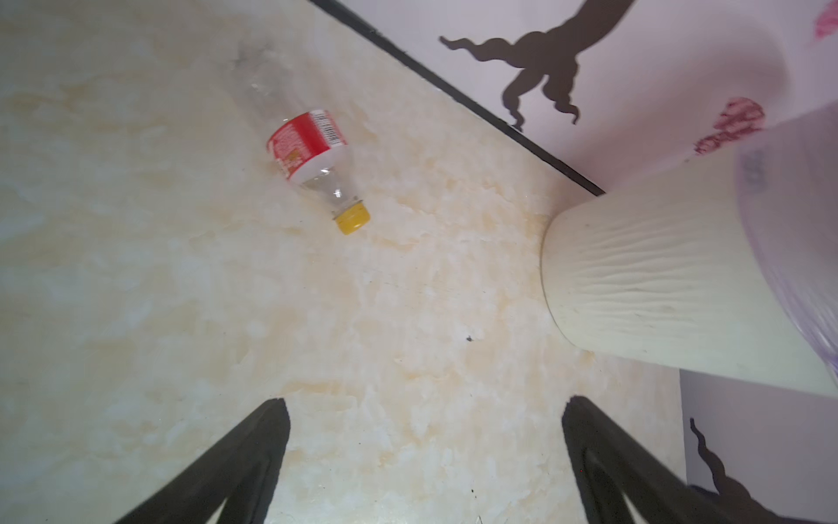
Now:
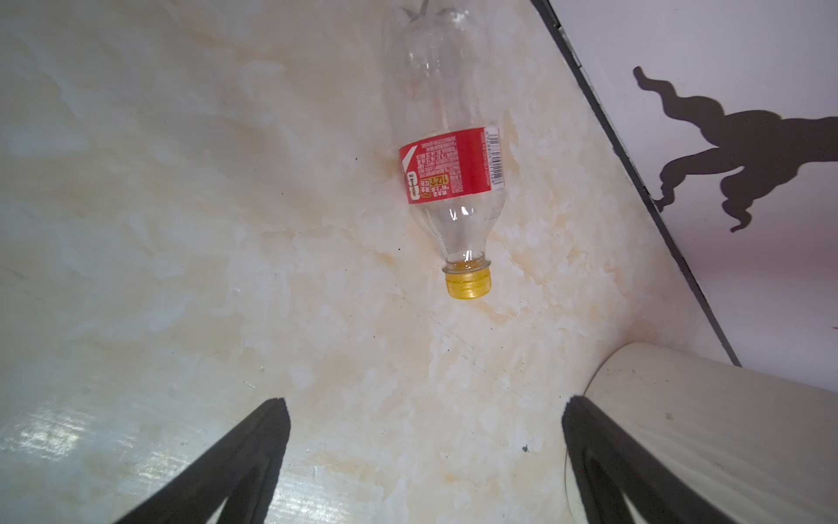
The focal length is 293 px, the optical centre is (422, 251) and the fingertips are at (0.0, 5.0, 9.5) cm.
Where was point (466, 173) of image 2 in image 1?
[308, 143]
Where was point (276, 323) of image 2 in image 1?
[223, 297]
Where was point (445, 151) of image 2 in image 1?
[289, 135]
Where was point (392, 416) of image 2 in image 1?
[342, 341]
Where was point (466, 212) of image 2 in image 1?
[322, 169]
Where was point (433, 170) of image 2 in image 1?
[287, 151]
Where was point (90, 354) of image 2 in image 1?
[92, 355]
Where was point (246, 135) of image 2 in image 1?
[154, 179]
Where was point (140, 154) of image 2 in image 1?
[83, 214]
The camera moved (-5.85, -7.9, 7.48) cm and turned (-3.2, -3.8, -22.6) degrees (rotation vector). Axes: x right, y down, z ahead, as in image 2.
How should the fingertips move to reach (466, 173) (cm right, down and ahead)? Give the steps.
Match in image 1: (308, 143)
Lens distortion: small
Corrected for the turn = (308, 143) rotated by (3.2, 3.8, 22.6) degrees = (380, 94)
Parallax in x = 380 − 466 = -86 px
Pixels from centre = 380 − 422 = -42 px
Depth = (focal length × move right − pixels from centre × move ahead) ÷ parallax = (293 × (-5.85) − (-42) × 7.48) ÷ (-86) = (-1714.05 − (-314.16)) ÷ (-86) = -1399.89 ÷ (-86) = 16.3 cm
Right of the camera ≈ 2.5 cm
Down from the camera ≈ -4.1 cm
From the fingertips = (right, down, depth) − fingertips = (2.5, -4.1, 16.3) − (0.0, 5.0, 9.5) = (2.5, -9.1, 6.8) cm
Would closing now pinch that exact spot? no
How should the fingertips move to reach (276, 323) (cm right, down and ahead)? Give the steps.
Match in image 1: (223, 297)
Lens distortion: small
Corrected for the turn = (223, 297) rotated by (3.2, 3.8, 22.6) degrees = (251, 206)
Parallax in y = 206 − 323 = -117 px
Pixels from centre = 206 − 251 = -45 px
Depth = (focal length × move down − pixels from centre × move ahead) ÷ parallax = (293 × (-7.9) − (-45) × 7.48) ÷ (-117) = (-2314.7 − (-336.6)) ÷ (-117) = -1978.1 ÷ (-117) = 16.9 cm
Right of the camera ≈ -8.4 cm
Down from the camera ≈ 3.9 cm
From the fingertips = (right, down, depth) − fingertips = (-8.4, 3.9, 16.9) − (0.0, 5.0, 9.5) = (-8.4, -1.1, 7.4) cm
Would closing now pinch that exact spot? no
